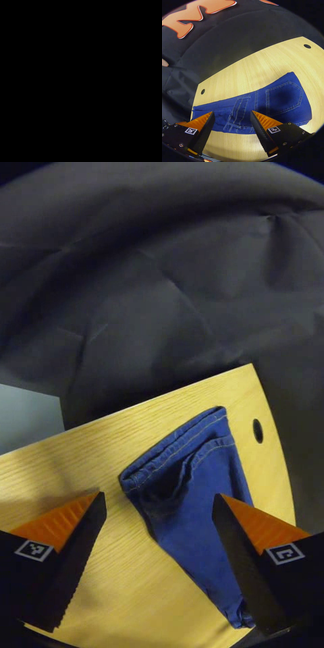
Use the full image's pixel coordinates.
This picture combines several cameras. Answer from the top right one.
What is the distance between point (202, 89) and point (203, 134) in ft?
1.843

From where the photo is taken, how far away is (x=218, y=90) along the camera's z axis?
0.429 m

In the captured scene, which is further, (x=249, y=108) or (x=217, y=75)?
(x=217, y=75)

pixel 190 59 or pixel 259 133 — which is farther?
pixel 190 59

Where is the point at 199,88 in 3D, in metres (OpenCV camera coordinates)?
(-0.396, 0.078, 0.574)

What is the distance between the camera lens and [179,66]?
1.227 ft

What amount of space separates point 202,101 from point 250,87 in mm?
378

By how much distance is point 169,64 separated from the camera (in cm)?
31.4

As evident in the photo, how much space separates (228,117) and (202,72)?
443 mm

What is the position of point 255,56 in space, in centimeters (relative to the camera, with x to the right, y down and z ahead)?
(8.6, -17.7, 43.6)

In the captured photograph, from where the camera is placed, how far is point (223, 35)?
0.970 feet

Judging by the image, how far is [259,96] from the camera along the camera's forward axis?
23.9 centimetres

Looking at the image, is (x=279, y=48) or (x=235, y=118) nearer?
(x=235, y=118)

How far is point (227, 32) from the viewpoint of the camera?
0.923 feet

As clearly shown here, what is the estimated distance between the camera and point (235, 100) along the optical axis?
29.1 centimetres

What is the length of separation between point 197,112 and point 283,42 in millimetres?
799

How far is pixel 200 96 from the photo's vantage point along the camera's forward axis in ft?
1.647

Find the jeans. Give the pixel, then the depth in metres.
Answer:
[265, 105], 0.193 metres
